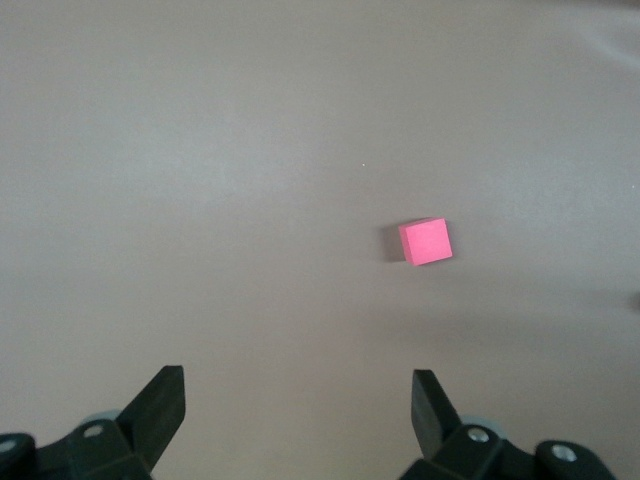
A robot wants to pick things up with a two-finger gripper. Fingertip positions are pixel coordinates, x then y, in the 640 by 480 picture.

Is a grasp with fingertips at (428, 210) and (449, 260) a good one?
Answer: Yes

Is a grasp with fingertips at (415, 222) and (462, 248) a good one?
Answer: No

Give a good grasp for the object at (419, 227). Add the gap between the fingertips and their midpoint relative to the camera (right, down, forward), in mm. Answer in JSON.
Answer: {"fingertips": [[397, 246], [448, 233]], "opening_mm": 83, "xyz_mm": [156, -6, 605]}

